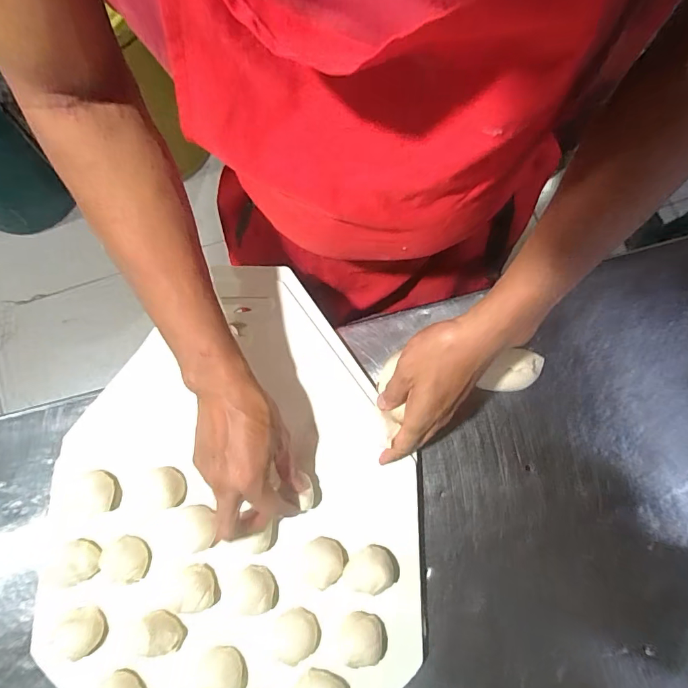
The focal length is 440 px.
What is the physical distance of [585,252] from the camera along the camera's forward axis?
32.7 cm

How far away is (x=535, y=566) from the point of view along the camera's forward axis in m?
0.465

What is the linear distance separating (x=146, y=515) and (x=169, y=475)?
50mm

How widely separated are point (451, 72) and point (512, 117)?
4.5 cm

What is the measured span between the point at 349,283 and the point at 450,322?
0.309 metres

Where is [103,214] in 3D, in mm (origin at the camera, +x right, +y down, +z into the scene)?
(-183, -98, 339)

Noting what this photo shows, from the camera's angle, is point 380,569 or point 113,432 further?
point 113,432

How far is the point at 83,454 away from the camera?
48.1 centimetres

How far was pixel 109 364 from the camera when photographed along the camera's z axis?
139.9 cm

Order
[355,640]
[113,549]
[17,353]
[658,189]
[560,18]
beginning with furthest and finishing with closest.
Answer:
[17,353] → [113,549] → [355,640] → [658,189] → [560,18]

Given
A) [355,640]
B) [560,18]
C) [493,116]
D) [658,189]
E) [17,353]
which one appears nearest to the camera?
[560,18]

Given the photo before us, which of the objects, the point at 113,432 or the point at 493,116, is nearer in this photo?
the point at 493,116

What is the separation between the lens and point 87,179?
0.330 m

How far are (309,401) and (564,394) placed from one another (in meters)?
0.305

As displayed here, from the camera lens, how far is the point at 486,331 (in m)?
0.349

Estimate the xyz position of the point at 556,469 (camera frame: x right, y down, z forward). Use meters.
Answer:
(0.247, 0.146, 0.498)

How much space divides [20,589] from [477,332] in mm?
551

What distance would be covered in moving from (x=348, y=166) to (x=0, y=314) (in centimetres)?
148.6

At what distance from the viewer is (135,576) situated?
1.447ft

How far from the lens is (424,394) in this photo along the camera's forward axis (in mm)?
371

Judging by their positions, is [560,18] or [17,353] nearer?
[560,18]

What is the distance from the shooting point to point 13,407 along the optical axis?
1.328 meters

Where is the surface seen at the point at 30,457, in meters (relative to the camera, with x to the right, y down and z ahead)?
(-0.366, 0.133, 0.502)
